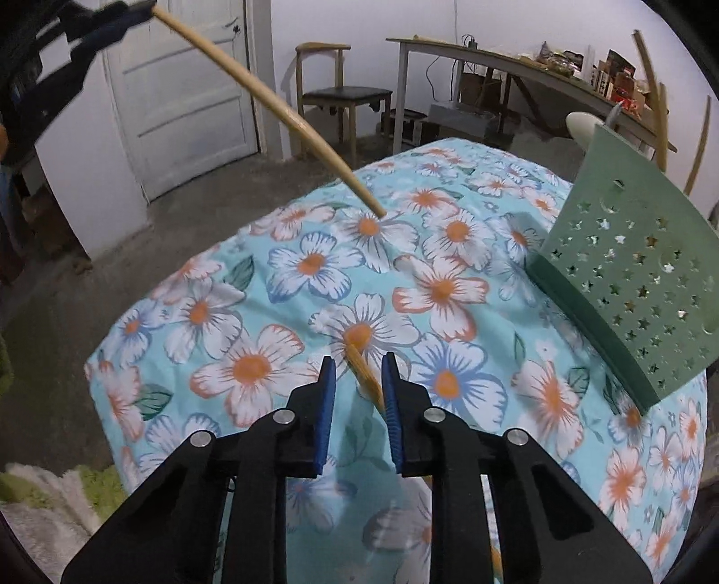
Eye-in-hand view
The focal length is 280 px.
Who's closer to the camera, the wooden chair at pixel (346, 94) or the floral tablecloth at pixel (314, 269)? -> It's the floral tablecloth.
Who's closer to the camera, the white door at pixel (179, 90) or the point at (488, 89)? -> It's the white door at pixel (179, 90).
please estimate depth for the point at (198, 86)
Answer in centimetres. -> 99.5 centimetres from the camera.
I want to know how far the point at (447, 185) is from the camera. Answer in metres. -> Approximately 0.270 metres.
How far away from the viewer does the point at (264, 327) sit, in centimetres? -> About 16.4 centimetres from the camera.
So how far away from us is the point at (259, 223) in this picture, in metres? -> Depth: 0.243 metres.
